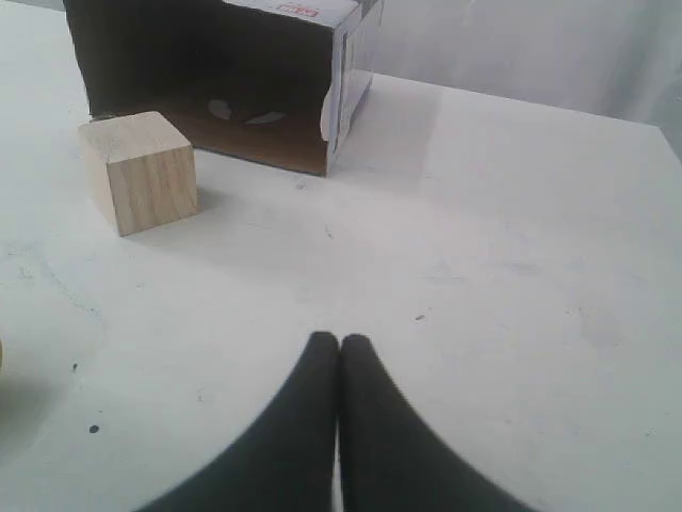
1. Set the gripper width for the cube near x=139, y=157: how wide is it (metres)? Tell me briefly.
Roughly 0.078 meters.
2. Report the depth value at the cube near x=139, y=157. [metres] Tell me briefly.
About 0.351 meters from the camera.
